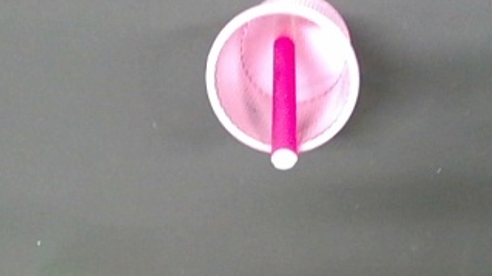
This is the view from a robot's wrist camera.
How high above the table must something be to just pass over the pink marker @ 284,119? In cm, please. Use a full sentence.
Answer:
The top of the pink marker @ 284,119 is 11.6 cm above the table.
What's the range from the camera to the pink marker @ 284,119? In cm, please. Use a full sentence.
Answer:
The depth of the pink marker @ 284,119 is 35.9 cm.
